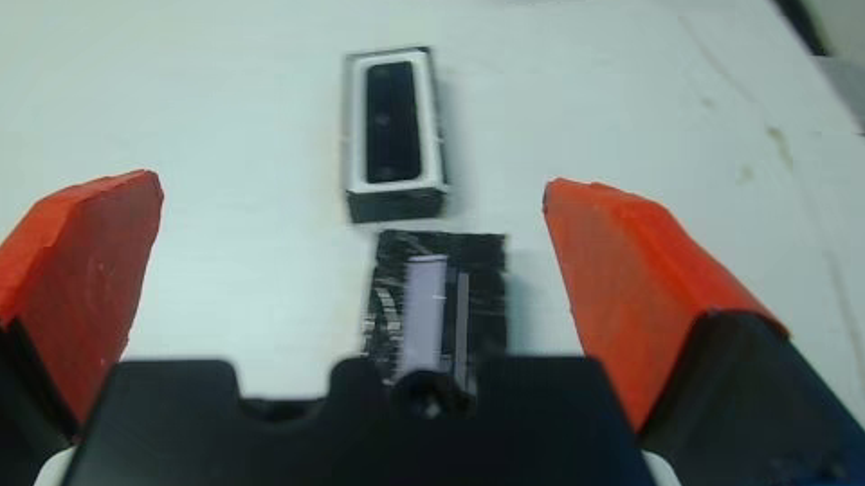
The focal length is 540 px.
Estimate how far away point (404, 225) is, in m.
0.28
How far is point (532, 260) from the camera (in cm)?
25.7
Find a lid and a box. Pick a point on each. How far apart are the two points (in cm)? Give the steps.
Lid: pixel (435, 308), depth ≈ 22.0 cm
Box: pixel (354, 173), depth ≈ 27.8 cm
Difference across the image ≈ 7.0 cm
Depth difference = 27.8 − 22.0 = 5.8 cm
Distance = √(difference across the image² + depth difference²) = √(7.0² + 5.8²) = 9.1 cm
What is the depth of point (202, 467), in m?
0.05
